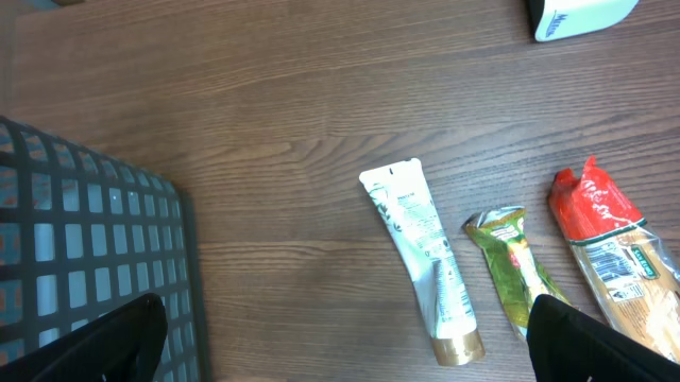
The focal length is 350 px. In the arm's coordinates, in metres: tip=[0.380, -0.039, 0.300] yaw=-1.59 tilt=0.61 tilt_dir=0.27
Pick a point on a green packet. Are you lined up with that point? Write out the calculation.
Green packet: at (494, 227)
Spot straight below the gripper: (392, 255)
Error right in the picture ≈ 0.098 m
Error up in the picture ≈ 0.031 m
Picture right, in the arm's axes = (cos(yaw), sin(yaw)) = (cos(-1.59), sin(-1.59)) = (-0.019, -1.000)
Picture up, in the arm's axes = (-sin(yaw), cos(yaw)) = (1.000, -0.019)
Move = error right · picture right + error up · picture up = 0.098 · (-0.019, -1.000) + 0.031 · (1.000, -0.019) = (0.029, -0.099) m
Target = tip + move = (0.380, -0.039) + (0.029, -0.099) = (0.409, -0.138) m
Distance to move = √(0.029² + (-0.099)²) = 0.103 m
Lined up (within 0.02 m)? 0.103 ≥ 0.02, so no
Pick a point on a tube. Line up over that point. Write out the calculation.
Tube: at (395, 184)
Spot straight below the gripper: (392, 255)
Error right in the picture ≈ 0.005 m
Error up in the picture ≈ 0.078 m
Picture right, in the arm's axes = (cos(yaw), sin(yaw)) = (cos(-1.59), sin(-1.59)) = (-0.019, -1.000)
Picture up, in the arm's axes = (-sin(yaw), cos(yaw)) = (1.000, -0.019)
Move = error right · picture right + error up · picture up = 0.005 · (-0.019, -1.000) + 0.078 · (1.000, -0.019) = (0.078, -0.006) m
Target = tip + move = (0.380, -0.039) + (0.078, -0.006) = (0.458, -0.045) m
Distance to move = √(0.078² + (-0.006)²) = 0.078 m
Already lined up (within 0.02 m)? 0.078 ≥ 0.02, so no
